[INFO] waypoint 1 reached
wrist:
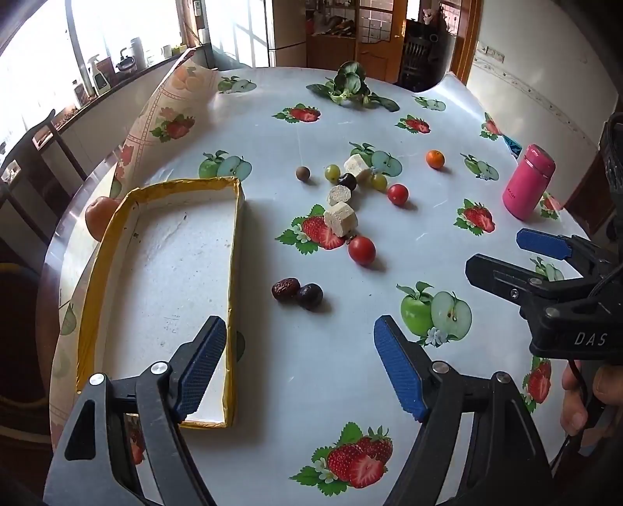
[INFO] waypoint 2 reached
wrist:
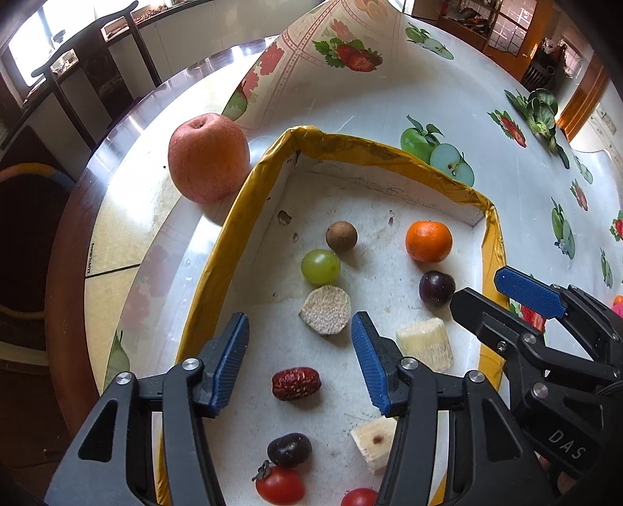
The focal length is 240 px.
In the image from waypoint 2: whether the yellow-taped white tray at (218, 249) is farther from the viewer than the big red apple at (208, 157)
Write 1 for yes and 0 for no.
0
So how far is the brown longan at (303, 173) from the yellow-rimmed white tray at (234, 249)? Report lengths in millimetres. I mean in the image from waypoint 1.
169 millimeters
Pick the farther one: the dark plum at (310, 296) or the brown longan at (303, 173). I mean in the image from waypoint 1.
The brown longan
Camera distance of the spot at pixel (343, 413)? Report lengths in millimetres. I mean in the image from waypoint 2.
131 millimeters
